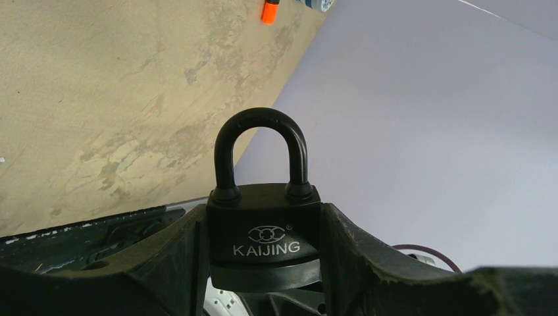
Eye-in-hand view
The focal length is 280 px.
Q1. Give me the width of the black KAIJING padlock, please.
(A) 0.050 m (B) 0.022 m (C) 0.033 m (D) 0.076 m
A1. (A) 0.050 m

Q2. how long is the thing, the black KAIJING padlock
(A) 0.080 m (B) 0.038 m (C) 0.018 m
A2. (A) 0.080 m

Q3. What's the distance to the black KAIJING padlock from the camera position?
(A) 0.120 m (B) 0.254 m
A3. (A) 0.120 m

